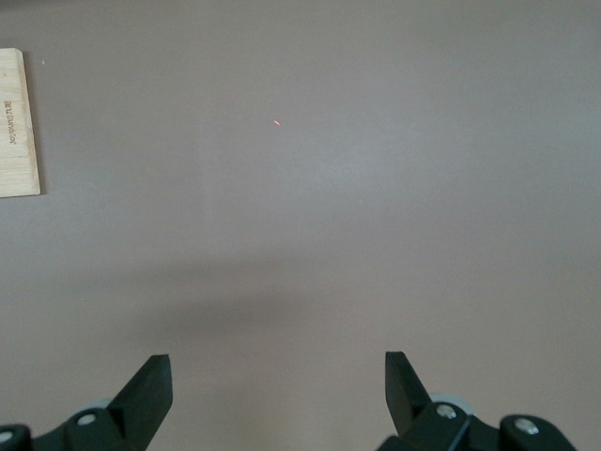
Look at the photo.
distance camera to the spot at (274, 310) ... 64.2 cm.
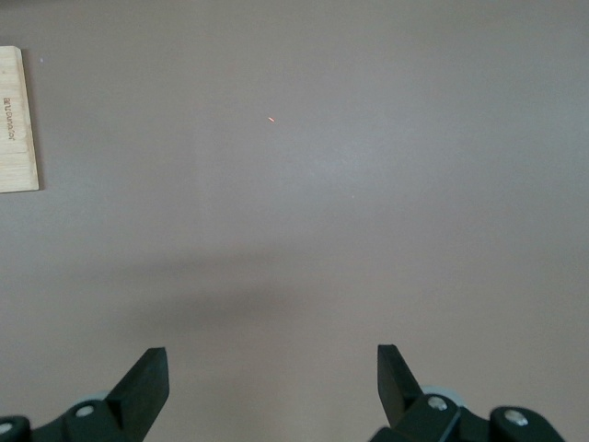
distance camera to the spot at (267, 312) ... 64.2 cm.
